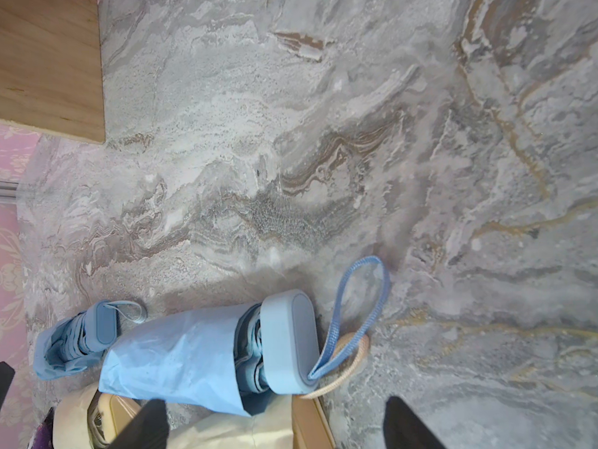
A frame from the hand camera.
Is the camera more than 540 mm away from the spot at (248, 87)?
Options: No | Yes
No

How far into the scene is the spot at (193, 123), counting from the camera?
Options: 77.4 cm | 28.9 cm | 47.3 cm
28.9 cm

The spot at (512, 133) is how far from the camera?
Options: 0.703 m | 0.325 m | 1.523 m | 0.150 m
0.150 m

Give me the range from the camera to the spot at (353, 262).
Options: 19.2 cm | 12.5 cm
19.2 cm

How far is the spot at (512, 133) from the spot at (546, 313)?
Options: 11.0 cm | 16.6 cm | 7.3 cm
7.3 cm

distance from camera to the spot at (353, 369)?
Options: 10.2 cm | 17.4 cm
17.4 cm

